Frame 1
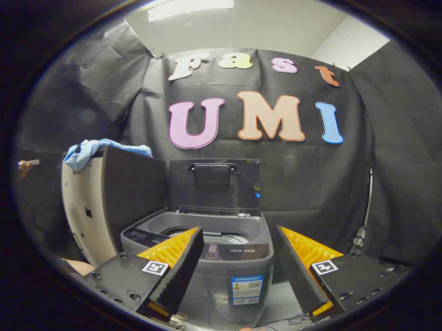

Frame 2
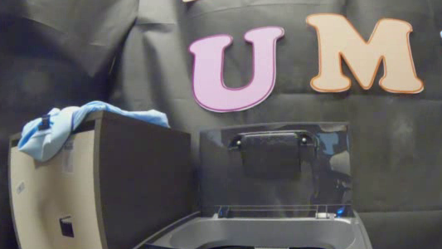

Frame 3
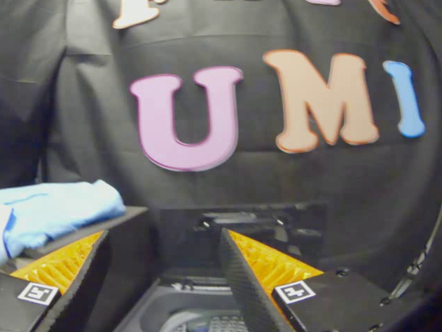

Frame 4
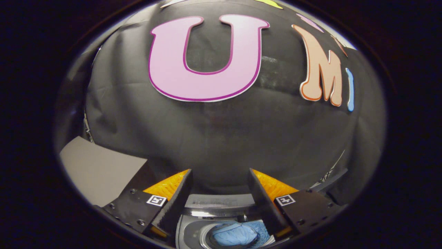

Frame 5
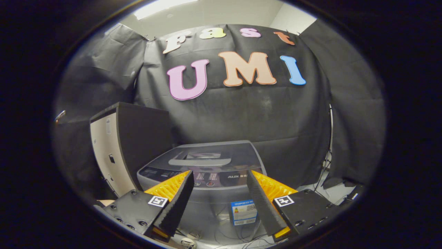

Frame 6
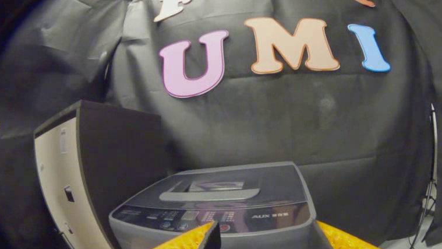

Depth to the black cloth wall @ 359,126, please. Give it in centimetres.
54.9
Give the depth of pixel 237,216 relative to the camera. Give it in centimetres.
23.4
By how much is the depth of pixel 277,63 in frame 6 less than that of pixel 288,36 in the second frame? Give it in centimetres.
14.5
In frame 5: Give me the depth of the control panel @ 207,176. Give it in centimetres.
24.0
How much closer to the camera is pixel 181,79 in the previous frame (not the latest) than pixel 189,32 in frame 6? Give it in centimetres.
11.2
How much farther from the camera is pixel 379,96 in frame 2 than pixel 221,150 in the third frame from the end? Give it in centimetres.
36.1
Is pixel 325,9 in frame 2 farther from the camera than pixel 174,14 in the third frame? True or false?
True.
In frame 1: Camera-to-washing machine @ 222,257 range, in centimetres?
23.1
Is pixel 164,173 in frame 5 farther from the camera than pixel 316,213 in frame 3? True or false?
False.
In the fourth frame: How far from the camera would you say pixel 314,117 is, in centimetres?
26.8
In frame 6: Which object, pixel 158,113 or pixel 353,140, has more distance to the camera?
pixel 158,113
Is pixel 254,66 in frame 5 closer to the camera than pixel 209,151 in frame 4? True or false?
False.
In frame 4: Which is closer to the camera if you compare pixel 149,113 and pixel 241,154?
pixel 149,113
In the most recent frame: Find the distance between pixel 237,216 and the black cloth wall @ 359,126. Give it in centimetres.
58.4
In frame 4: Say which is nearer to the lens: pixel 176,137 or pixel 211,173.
pixel 176,137
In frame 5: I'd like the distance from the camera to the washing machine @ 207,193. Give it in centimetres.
19.1
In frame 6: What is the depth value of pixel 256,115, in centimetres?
64.1
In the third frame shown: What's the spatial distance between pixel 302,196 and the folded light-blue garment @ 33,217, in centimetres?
57.5
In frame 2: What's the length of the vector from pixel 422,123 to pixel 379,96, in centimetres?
15.2
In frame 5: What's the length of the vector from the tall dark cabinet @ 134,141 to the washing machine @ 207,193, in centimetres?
27.9
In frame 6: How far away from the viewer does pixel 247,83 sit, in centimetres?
65.4
